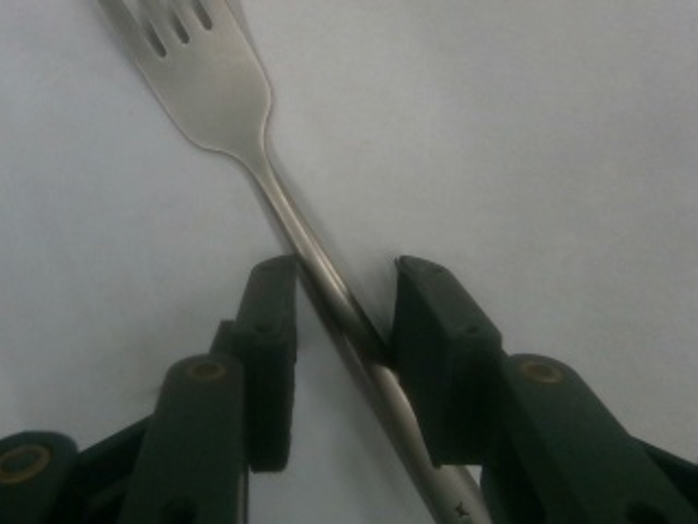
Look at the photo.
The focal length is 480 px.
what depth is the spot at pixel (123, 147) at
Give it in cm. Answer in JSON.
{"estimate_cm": 10.4}

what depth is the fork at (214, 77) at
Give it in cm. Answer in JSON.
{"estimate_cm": 10.4}

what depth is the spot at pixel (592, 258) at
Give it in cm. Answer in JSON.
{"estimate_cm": 11.7}

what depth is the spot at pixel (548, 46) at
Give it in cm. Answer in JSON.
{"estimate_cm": 11.3}

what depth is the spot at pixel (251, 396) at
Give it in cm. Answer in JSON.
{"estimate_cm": 6.9}

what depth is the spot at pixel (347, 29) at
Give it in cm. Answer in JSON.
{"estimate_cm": 10.8}

